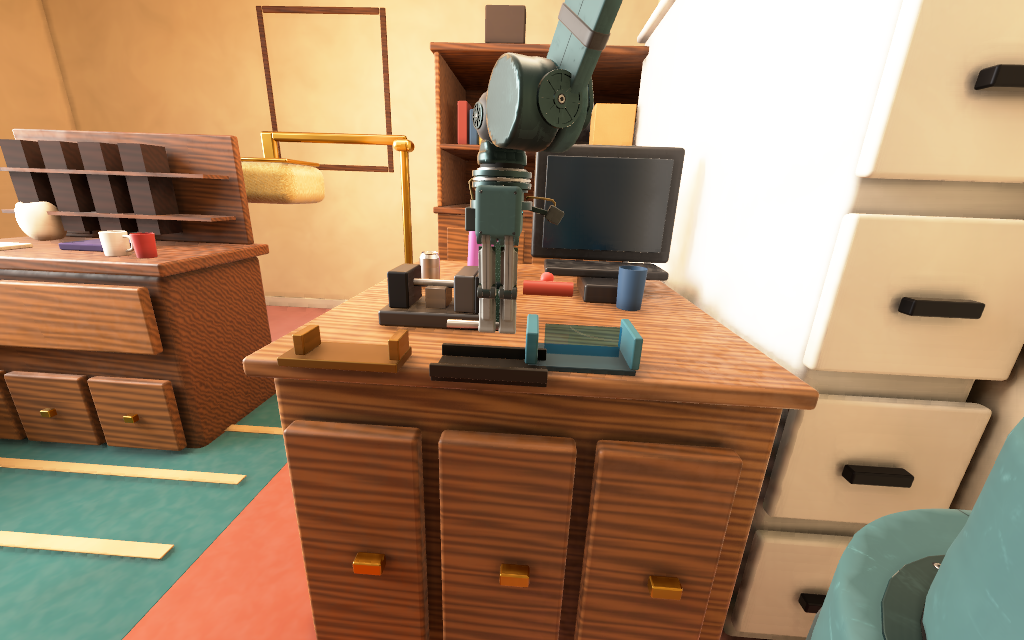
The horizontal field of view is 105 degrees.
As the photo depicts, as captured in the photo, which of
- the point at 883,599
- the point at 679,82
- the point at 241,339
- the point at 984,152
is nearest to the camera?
the point at 883,599

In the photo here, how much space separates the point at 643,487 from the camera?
741 millimetres

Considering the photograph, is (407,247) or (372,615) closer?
(372,615)

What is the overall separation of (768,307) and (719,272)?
0.917 ft

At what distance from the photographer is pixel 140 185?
1.74 metres

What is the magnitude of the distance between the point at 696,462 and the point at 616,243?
0.87 meters

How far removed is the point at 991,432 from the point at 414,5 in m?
3.87

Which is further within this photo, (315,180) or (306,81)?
(306,81)

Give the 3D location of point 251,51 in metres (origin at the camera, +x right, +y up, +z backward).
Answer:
(-2.110, 2.175, -3.214)

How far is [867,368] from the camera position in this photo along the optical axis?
770 mm

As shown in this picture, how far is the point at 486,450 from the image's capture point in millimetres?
737

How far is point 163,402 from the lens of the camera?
1567 millimetres

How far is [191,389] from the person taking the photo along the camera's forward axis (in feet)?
5.31

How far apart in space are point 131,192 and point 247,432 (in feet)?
3.85

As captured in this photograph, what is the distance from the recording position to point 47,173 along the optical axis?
5.722 ft

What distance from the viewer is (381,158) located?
3401mm

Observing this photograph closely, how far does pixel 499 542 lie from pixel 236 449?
1456mm

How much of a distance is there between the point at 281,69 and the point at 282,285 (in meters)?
1.83

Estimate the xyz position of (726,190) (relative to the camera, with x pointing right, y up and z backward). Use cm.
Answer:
(63.4, 38.3, -117.3)

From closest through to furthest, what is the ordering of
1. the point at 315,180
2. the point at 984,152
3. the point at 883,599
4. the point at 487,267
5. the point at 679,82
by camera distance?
the point at 883,599 < the point at 487,267 < the point at 984,152 < the point at 679,82 < the point at 315,180

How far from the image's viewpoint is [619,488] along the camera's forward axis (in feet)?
2.44

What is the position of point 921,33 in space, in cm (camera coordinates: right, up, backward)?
(62.5, 43.8, -60.6)

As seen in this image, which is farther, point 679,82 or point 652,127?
point 652,127
